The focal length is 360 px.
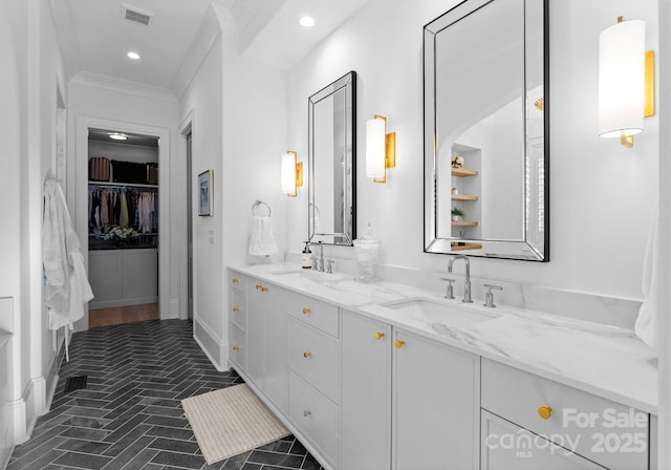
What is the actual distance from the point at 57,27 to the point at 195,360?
3.18 metres

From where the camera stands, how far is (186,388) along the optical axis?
2.81m

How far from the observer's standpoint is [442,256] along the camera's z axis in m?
1.98

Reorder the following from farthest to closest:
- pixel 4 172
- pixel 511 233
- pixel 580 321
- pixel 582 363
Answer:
pixel 4 172, pixel 511 233, pixel 580 321, pixel 582 363

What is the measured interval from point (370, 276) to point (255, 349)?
1035 millimetres

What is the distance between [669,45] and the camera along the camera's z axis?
49 cm

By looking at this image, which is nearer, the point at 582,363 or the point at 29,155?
the point at 582,363

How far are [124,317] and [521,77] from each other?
17.3ft

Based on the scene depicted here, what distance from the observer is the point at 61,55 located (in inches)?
141

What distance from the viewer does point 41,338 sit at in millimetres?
2482

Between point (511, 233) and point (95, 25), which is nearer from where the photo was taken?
point (511, 233)

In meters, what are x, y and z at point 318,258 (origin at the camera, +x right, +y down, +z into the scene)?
(-0.14, 0.19, 2.99)

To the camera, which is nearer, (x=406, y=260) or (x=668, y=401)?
(x=668, y=401)

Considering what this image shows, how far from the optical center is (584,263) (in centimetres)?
141

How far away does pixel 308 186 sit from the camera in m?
3.17

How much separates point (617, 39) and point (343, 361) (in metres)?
1.59

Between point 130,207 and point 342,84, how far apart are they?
480cm

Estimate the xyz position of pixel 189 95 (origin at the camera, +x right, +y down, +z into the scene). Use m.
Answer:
(-1.73, -1.65, 4.33)

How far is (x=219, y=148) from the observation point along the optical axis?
10.7 ft

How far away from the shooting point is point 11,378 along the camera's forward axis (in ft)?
6.84

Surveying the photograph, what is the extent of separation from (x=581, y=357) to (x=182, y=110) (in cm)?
490

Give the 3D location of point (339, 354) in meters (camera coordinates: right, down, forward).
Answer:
(0.02, 0.56, 1.72)

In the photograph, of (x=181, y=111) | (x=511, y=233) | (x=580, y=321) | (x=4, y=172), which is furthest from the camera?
(x=181, y=111)
